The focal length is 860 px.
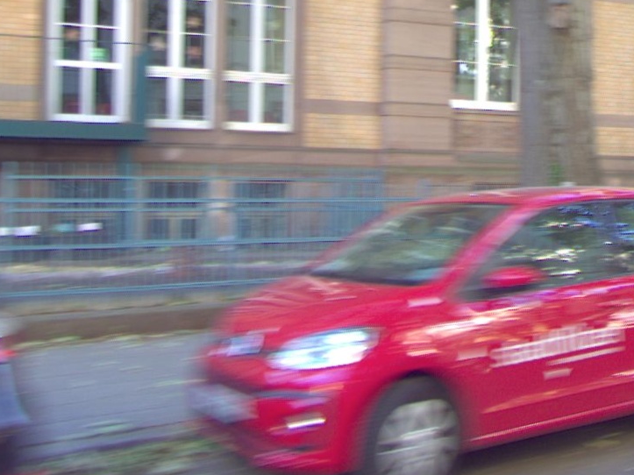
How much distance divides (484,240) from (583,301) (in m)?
0.73

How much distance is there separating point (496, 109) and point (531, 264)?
10755 millimetres

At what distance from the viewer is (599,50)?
1544cm

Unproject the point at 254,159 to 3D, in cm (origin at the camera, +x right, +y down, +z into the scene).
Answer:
(-94, -118, 1343)

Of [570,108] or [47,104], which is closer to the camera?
[570,108]

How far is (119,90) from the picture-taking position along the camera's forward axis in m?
13.0

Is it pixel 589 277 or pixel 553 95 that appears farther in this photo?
pixel 553 95

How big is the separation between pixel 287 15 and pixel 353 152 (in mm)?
2376

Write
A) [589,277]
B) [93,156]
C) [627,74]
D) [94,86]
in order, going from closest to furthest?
[589,277] < [94,86] < [93,156] < [627,74]

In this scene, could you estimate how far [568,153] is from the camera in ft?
33.5

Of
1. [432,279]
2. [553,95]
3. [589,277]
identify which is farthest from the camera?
[553,95]

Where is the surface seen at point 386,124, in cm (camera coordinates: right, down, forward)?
(114, -176, 1388)

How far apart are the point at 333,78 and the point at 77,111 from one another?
3946 millimetres

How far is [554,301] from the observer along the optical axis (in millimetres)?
4554

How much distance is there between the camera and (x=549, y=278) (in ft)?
15.1

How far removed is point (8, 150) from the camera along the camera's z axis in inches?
480

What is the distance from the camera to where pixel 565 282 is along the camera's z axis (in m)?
4.63

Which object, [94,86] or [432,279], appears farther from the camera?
[94,86]

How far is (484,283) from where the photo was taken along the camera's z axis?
14.4ft

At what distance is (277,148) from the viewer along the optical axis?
535 inches

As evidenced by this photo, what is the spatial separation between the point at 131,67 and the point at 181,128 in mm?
1221

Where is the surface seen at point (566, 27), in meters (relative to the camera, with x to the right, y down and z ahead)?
(2.95, -2.37, 9.84)

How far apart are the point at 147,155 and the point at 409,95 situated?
4.27m
